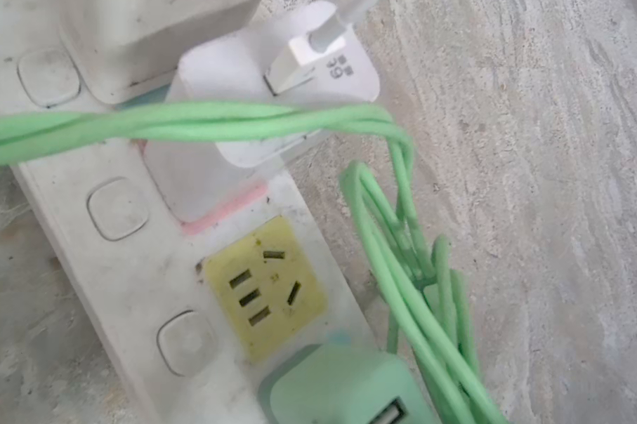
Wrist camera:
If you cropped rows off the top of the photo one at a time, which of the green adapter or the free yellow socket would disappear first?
the free yellow socket
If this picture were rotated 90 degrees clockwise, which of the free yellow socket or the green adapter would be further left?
the green adapter
